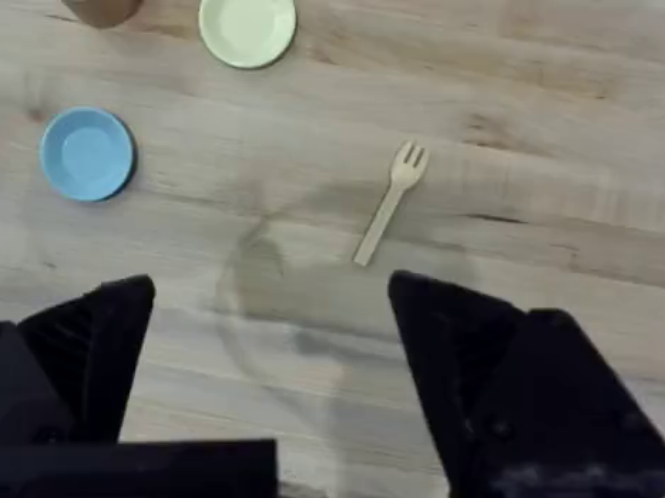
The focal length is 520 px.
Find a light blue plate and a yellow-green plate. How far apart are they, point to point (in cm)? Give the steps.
Light blue plate: pixel (87, 144), depth ≈ 44.4 cm
Yellow-green plate: pixel (247, 26), depth ≈ 43.3 cm
Offset in the image plane ≈ 16.7 cm
Depth offset = 44.4 - 43.3 = 1.1 cm
Total distance = √(offset in the image plane² + depth offset²) = √(16.7² + 1.1²) = 16.7 cm
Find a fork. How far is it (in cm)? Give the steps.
Location: (410, 161)
Opposite edges: (366, 264), (418, 145)
Size in pixels = √((418 - 366)² + (264 - 145)²) = 130 px
Actual size ≈ 10.9 cm
Depth = focal length × actual size / size in pixels = 520 × 10.9 / 130 = 43.6 cm
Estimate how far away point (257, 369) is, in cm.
45.7
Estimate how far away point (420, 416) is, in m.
0.46
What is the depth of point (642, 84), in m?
0.43
